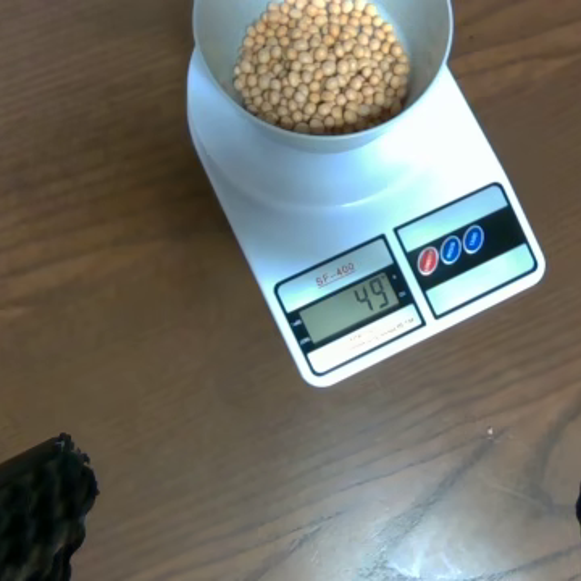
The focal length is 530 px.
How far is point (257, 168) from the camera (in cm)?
26.4
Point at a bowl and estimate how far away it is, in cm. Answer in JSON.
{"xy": [323, 97], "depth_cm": 26.2}
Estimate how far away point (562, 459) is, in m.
0.296
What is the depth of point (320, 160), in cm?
26.1
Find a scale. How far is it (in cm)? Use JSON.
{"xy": [367, 242], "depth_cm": 28.9}
